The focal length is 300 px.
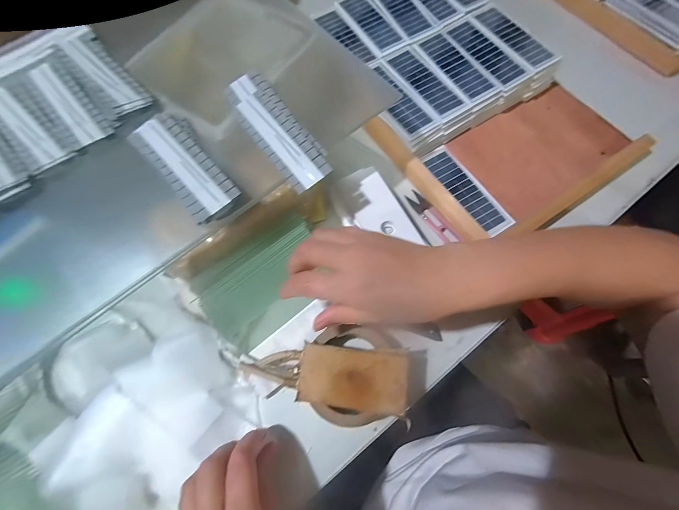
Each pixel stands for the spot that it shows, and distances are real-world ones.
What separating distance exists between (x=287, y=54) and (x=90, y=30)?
0.710ft

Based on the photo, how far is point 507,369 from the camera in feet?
3.360

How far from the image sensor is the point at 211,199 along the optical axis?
0.258 metres

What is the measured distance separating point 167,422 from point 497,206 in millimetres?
441

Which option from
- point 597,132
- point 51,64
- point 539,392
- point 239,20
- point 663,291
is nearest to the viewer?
point 663,291

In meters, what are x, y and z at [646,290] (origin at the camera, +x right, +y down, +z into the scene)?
(0.260, 0.030, 0.251)

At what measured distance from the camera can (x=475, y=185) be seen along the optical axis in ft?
1.292

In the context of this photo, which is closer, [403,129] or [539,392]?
[403,129]

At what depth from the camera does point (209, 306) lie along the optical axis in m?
0.301

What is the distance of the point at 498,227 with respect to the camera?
368mm

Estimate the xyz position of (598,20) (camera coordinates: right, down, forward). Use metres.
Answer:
(0.446, -0.403, 0.509)

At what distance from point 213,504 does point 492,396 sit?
101.9 cm

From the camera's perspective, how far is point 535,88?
0.436 meters

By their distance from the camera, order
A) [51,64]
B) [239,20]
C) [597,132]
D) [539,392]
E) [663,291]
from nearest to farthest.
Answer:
[663,291]
[51,64]
[239,20]
[597,132]
[539,392]

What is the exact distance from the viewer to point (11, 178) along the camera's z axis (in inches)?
10.21

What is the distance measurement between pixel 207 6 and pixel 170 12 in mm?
44

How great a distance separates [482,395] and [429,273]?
97.2 centimetres

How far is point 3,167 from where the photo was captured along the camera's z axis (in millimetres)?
263

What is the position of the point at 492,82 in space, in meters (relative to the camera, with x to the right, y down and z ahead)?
(0.212, -0.239, 0.409)

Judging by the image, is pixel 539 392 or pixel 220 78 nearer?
pixel 220 78

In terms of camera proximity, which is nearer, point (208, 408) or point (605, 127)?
point (208, 408)

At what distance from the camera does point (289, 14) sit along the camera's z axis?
1.175 ft

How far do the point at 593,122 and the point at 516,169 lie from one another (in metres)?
0.149
